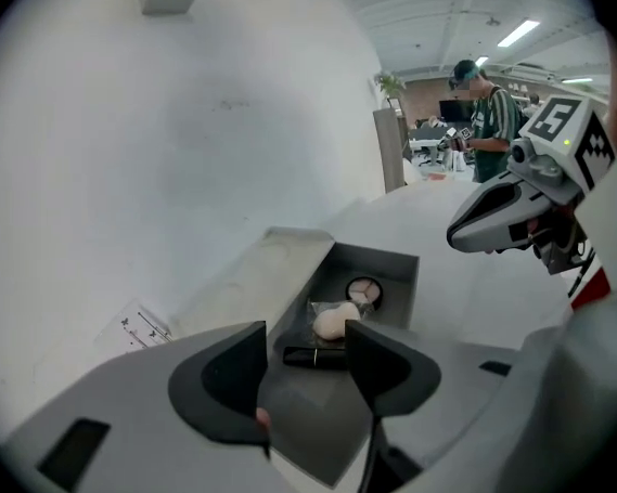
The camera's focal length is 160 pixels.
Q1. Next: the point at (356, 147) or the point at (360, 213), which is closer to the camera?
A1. The point at (360, 213)

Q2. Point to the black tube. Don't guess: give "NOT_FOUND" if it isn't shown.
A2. (315, 357)

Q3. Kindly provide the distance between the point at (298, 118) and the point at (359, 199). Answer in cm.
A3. Around 42.3 cm

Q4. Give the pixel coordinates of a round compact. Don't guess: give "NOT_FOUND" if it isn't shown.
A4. (363, 289)

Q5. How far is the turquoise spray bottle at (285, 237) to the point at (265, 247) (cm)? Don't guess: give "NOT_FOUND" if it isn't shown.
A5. NOT_FOUND

